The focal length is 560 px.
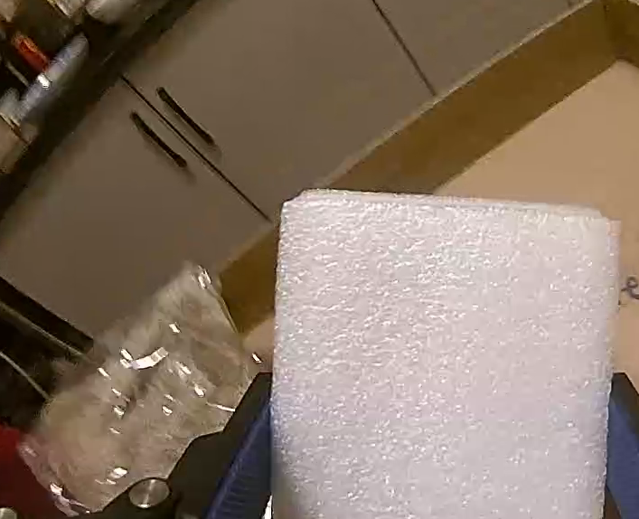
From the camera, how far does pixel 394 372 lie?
0.105m

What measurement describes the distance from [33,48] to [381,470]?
3.351 ft

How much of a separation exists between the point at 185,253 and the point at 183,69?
0.289m

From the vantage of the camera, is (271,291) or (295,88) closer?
(271,291)

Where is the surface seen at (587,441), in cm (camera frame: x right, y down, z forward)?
(5.1, 3.7, 9.7)

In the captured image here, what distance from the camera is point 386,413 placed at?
0.104m

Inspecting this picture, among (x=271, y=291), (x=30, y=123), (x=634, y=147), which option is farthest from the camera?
(x=30, y=123)

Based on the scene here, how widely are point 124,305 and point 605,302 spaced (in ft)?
2.891

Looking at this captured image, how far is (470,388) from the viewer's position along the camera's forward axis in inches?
4.01

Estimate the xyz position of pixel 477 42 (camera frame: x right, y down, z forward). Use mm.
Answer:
(266, -382, 899)

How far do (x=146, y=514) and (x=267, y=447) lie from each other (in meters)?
0.034

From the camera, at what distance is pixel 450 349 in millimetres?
103

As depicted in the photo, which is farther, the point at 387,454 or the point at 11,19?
the point at 11,19

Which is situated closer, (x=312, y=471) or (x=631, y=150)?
(x=312, y=471)

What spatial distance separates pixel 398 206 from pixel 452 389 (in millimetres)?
37

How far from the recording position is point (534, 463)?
3.85 inches

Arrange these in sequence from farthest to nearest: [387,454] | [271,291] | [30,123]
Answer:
[30,123]
[271,291]
[387,454]

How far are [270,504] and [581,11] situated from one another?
0.216 meters

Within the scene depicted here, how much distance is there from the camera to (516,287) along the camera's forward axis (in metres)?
0.103

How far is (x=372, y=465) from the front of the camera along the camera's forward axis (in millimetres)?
104

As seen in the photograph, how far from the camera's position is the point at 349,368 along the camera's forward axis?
107 millimetres

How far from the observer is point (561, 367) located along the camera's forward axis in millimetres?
100

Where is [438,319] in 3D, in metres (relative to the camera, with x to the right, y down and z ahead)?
(0.023, 0.012, 0.105)
